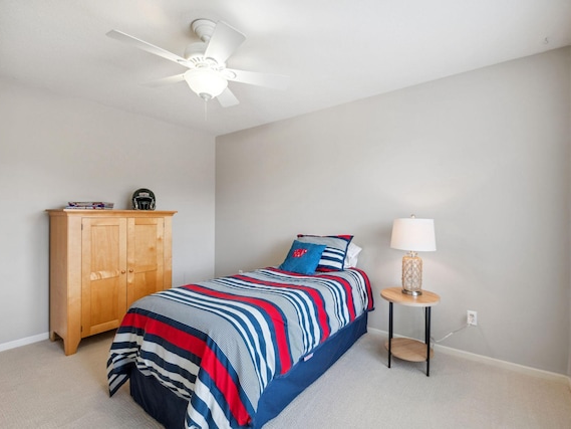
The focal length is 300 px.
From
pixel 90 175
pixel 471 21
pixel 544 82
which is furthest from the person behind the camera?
pixel 90 175

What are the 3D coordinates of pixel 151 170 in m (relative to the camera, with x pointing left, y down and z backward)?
(1.77, -0.58, -3.93)

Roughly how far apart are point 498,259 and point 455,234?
375mm

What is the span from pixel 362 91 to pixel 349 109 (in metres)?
0.30

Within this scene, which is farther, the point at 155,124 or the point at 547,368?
the point at 155,124

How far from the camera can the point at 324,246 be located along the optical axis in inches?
120

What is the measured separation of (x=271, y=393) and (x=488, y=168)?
244cm

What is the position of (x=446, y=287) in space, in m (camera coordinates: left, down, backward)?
(-1.47, 0.67, -2.70)

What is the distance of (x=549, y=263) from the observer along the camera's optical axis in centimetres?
227

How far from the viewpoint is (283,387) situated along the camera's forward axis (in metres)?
1.90

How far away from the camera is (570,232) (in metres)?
2.17

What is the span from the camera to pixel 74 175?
3227mm

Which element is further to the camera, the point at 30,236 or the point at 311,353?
the point at 30,236

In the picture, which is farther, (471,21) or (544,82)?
(544,82)

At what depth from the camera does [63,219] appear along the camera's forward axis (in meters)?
2.77

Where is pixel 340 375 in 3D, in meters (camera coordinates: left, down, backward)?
(-0.44, 1.27, -2.34)

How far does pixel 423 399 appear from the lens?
2.01m

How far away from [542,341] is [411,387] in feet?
3.67

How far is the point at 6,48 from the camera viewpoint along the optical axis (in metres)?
2.31

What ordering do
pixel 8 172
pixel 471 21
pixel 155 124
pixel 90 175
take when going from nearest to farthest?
pixel 471 21
pixel 8 172
pixel 90 175
pixel 155 124

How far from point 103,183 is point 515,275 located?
4.21 metres

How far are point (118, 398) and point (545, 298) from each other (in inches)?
127

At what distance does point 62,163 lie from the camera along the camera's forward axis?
3140mm
